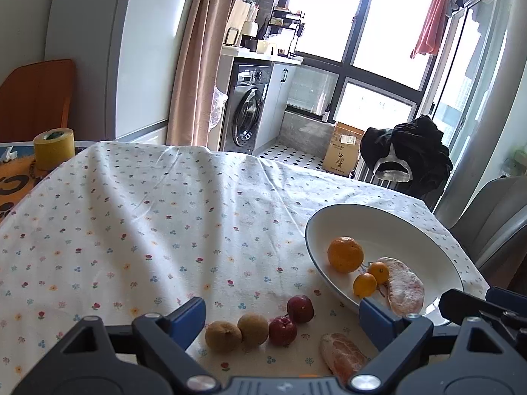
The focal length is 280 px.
The red fruit @ (281, 329), when compared with the black garment @ (418, 140) in the photo, sits on the left.
the depth move for the red fruit @ (281, 329) to reach the yellow tape roll, relative to the camera, is farther
Which way the red fruit @ (281, 329) moves to reach the yellow tape roll, left or right in the image: left.
The plate @ (384, 235) sits, compared with the yellow tape roll, to the right in the photo.
For the yellow tape roll versus the plate @ (384, 235) in the camera frame, the vertical direction is up.
The depth of the yellow tape roll relative to the black garment @ (418, 140), from the camera's perspective: closer.
Pushing the plate @ (384, 235) to the black garment @ (418, 140) moves it, in depth from the camera, farther
